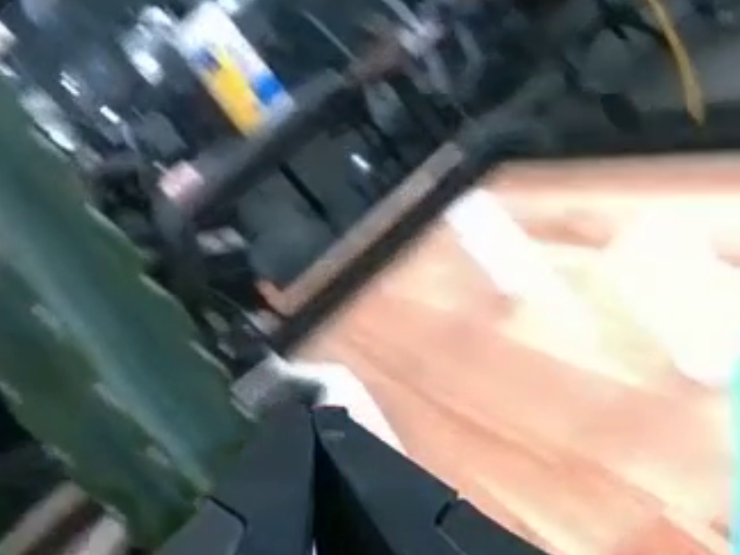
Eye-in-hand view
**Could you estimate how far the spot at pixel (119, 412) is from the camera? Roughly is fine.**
around 23 cm

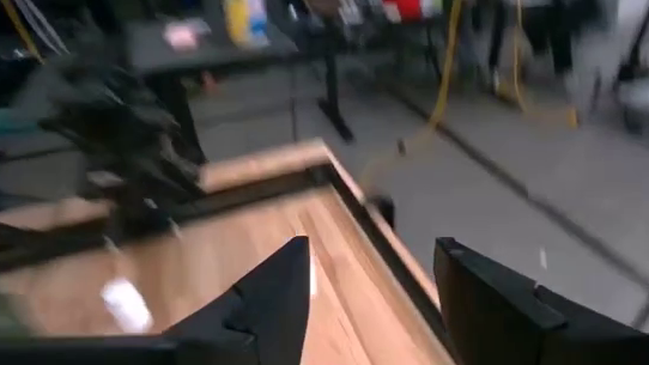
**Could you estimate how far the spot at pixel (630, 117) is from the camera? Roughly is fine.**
around 264 cm

